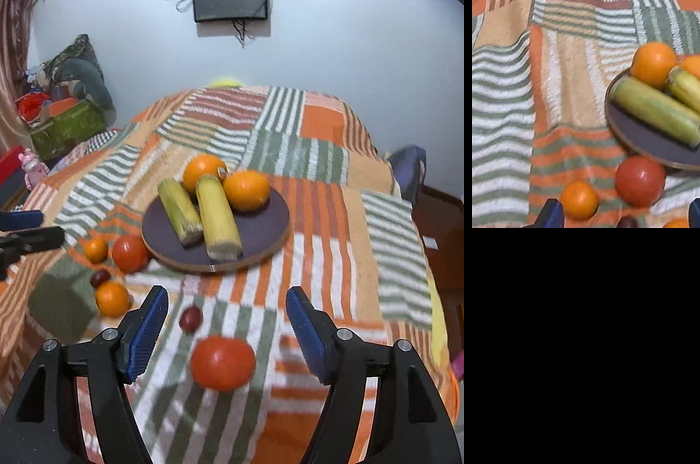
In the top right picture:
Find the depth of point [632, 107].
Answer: 261 millimeters.
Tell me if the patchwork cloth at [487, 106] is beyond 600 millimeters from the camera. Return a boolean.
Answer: False
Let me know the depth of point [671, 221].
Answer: 172 millimeters.
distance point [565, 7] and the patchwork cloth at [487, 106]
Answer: 236 millimeters.
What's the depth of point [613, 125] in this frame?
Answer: 253 millimeters.
